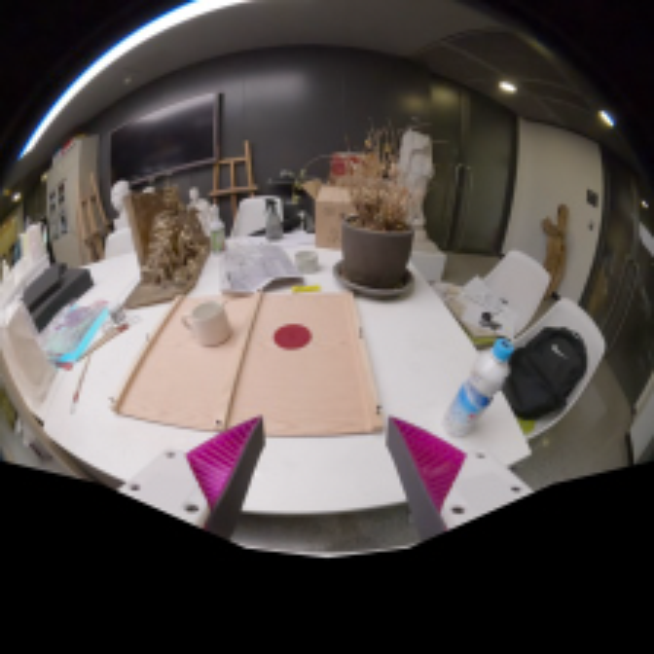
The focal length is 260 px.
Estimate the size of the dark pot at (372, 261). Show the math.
True size ≈ 19.3 cm
Opposite edges: (344, 251), (407, 262)
Size in pixels = √((407 − 344)² + (262 − 251)²) = 64 px
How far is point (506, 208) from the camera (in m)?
2.825
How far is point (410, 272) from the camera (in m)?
0.823
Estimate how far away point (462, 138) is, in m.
2.199
